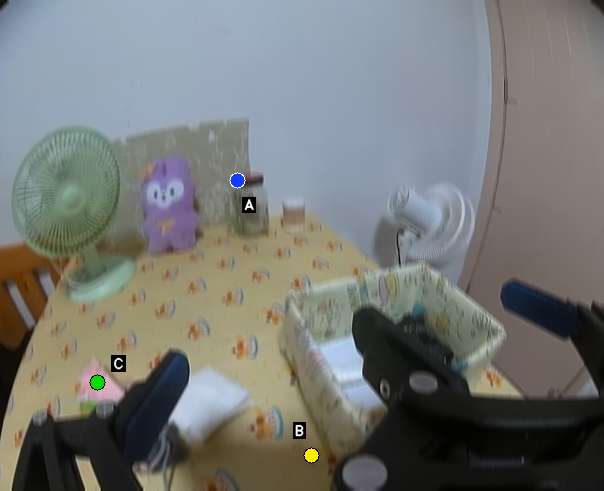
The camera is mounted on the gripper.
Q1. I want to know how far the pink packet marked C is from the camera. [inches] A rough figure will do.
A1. 8 inches

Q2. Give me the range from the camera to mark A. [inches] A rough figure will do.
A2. 23 inches

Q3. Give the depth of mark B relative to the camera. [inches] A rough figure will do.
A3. 8 inches

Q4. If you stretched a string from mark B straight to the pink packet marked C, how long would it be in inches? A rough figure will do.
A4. 10 inches

